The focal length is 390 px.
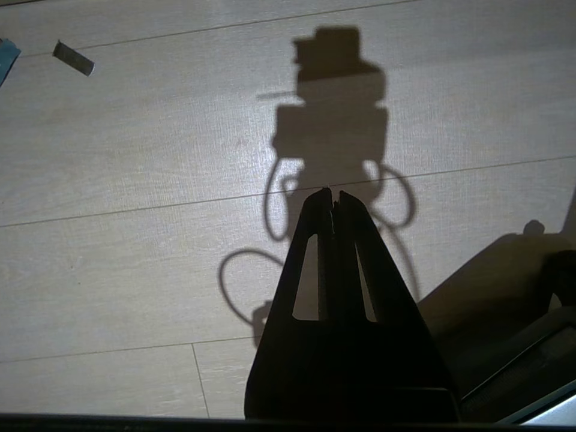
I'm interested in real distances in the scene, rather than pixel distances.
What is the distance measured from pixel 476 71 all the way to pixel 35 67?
514mm

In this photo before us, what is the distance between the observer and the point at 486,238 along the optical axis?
1.627ft

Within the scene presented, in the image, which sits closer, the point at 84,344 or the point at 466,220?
the point at 466,220

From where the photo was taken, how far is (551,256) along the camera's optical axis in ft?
1.631

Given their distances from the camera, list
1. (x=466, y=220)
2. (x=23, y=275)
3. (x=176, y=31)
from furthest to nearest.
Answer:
(x=23, y=275)
(x=466, y=220)
(x=176, y=31)

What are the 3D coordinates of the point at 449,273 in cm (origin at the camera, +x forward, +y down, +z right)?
(50.9, 7.5, 21.2)

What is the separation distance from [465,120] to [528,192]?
0.403 ft

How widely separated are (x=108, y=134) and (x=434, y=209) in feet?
1.354

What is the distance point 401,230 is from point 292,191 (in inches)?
5.83

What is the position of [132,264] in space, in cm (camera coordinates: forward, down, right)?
(52.5, 6.5, -20.5)

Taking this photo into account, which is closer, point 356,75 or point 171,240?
point 356,75

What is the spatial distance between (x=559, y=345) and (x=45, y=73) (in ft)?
1.947

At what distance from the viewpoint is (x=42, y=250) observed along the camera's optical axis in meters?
0.527

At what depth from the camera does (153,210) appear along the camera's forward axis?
506mm

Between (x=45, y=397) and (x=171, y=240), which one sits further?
(x=45, y=397)

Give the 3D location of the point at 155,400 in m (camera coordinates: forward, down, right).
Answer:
(0.578, 0.272, -0.195)

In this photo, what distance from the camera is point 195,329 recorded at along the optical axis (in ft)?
1.790

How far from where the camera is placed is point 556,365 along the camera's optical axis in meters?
0.292

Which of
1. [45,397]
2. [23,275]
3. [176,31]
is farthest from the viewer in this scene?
[45,397]

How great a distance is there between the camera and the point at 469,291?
51.4cm

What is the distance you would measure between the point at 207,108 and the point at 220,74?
42 mm

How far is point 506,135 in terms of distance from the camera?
1.524 ft

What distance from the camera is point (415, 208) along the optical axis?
1.611 feet
